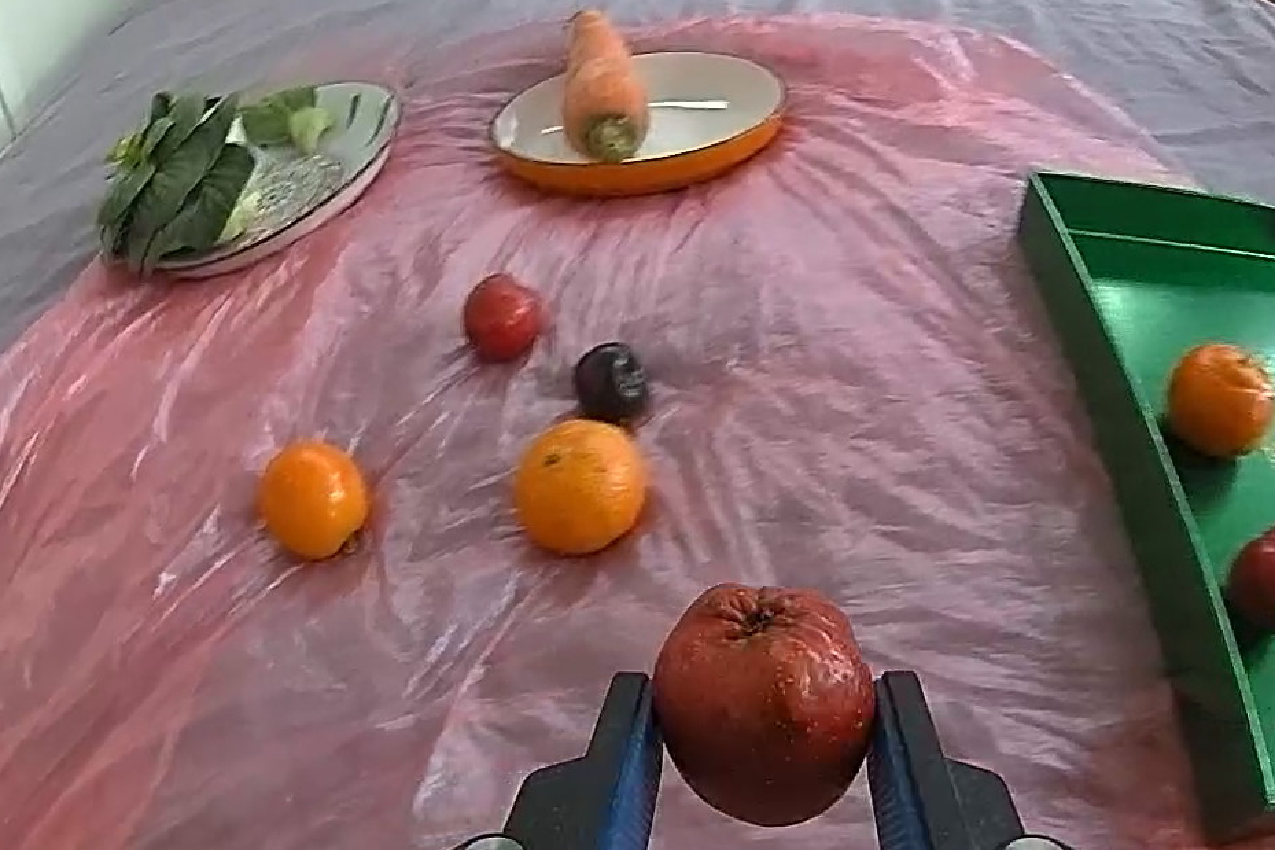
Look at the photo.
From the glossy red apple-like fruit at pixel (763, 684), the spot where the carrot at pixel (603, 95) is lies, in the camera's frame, 81 mm to the left, 229 mm up and 301 mm forward.
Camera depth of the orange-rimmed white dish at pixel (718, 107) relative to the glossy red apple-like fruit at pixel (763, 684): farther.
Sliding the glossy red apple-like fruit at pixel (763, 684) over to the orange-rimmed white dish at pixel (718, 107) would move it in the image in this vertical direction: up.
